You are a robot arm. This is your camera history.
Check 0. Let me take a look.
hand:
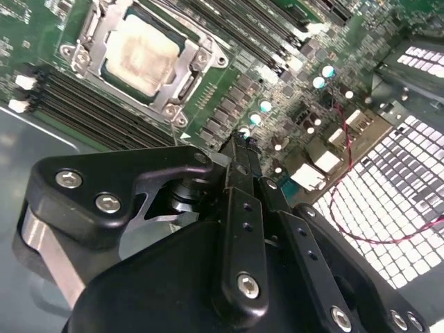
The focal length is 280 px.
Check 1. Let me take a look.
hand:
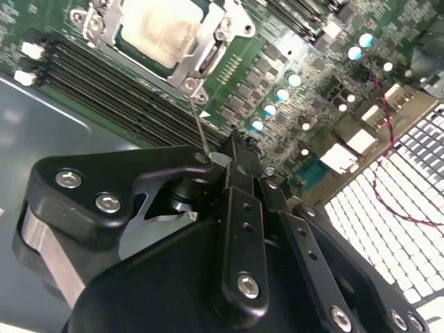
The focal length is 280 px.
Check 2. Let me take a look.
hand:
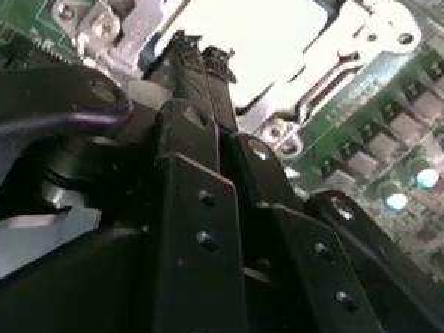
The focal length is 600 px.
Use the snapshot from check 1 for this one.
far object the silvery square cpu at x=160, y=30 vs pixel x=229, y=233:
the silvery square cpu at x=160, y=30
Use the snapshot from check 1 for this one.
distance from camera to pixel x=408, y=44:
181 mm
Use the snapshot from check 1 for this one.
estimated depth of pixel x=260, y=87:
196 mm
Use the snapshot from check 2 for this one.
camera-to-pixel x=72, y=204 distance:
107 mm
